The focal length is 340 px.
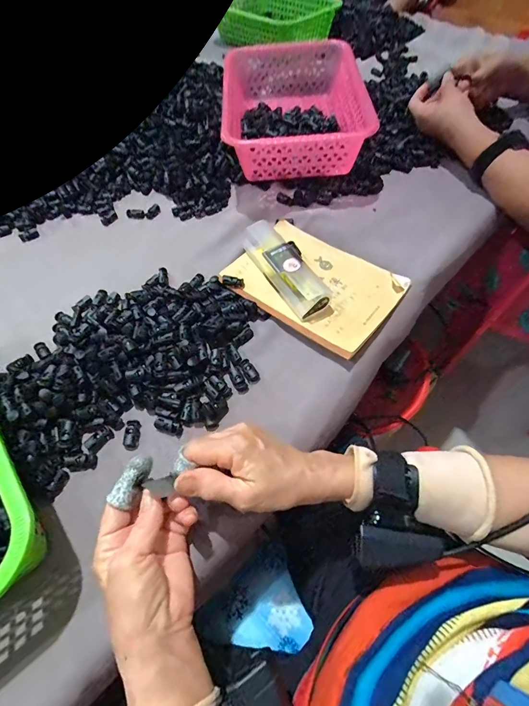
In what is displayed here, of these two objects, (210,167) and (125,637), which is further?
(210,167)

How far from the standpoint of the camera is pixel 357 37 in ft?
2.739

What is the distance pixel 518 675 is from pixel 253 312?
362 mm

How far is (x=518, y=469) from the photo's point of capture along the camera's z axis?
0.915 ft

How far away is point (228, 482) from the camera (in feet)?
0.890

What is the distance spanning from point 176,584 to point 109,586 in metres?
0.049

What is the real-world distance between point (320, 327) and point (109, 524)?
283mm

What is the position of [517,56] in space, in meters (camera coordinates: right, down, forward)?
(0.414, -0.484, 0.560)

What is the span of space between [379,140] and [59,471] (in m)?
0.645

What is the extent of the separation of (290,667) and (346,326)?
0.362 m

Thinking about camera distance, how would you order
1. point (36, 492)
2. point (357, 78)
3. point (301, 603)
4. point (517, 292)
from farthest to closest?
point (517, 292)
point (357, 78)
point (301, 603)
point (36, 492)

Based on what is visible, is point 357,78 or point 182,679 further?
point 357,78

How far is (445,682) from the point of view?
21.1 centimetres

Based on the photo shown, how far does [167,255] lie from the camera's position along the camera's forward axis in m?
0.531

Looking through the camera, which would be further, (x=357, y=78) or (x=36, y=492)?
(x=357, y=78)

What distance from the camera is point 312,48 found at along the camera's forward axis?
58.7cm

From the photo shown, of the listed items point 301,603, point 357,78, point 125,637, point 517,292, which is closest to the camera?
point 125,637

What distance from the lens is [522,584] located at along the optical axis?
0.951 feet

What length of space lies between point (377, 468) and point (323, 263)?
27.5 cm

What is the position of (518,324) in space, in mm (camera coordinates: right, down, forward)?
(493, -55, 665)

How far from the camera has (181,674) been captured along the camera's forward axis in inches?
8.93

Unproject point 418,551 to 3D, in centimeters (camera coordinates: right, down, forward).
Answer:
(12.5, 16.1, 27.7)

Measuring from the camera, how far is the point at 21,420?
0.346 metres
